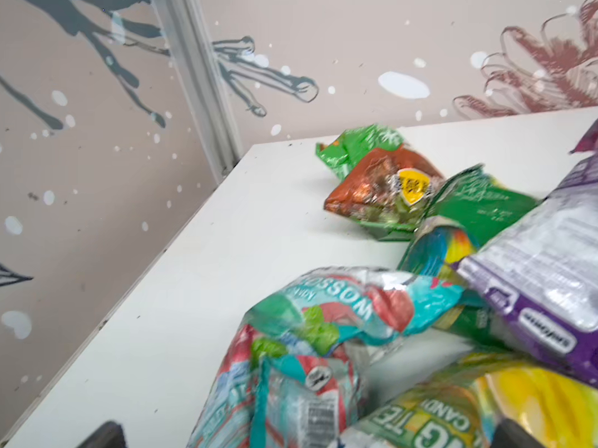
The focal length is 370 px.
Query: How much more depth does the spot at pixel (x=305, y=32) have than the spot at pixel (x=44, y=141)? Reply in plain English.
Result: The spot at pixel (x=305, y=32) is farther by 14.1 cm.
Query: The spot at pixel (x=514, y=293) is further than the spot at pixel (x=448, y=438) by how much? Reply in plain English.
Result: It's 5.0 cm deeper.
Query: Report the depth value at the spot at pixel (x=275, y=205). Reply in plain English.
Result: The spot at pixel (x=275, y=205) sits about 40.4 cm away.
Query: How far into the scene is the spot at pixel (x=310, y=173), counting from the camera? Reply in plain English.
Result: About 44.4 cm.
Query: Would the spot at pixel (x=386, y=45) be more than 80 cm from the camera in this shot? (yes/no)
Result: No
